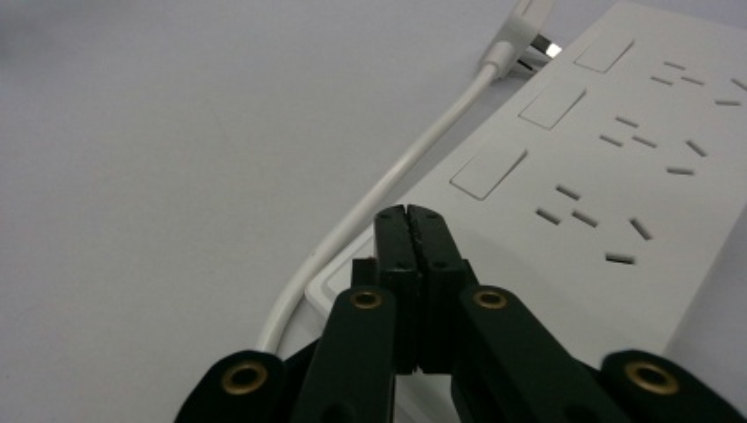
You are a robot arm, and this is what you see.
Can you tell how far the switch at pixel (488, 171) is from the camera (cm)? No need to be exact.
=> 14 cm
